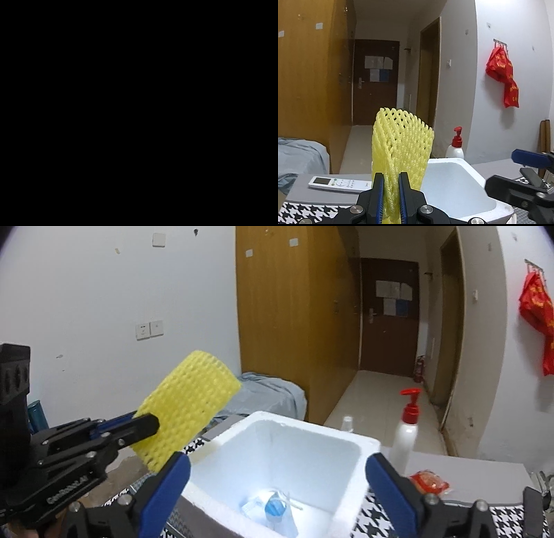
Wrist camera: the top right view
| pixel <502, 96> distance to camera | 1.56 m. |
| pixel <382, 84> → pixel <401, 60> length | 0.72 m. |
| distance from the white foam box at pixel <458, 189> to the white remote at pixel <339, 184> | 0.33 m. |
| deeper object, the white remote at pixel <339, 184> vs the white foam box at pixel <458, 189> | The white remote. |
